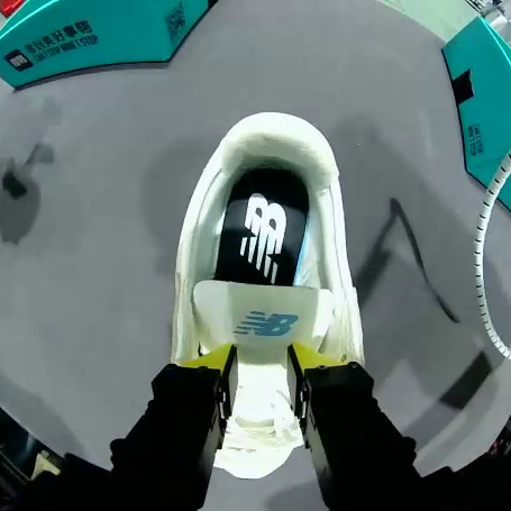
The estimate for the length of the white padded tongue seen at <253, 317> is 6.9 cm.
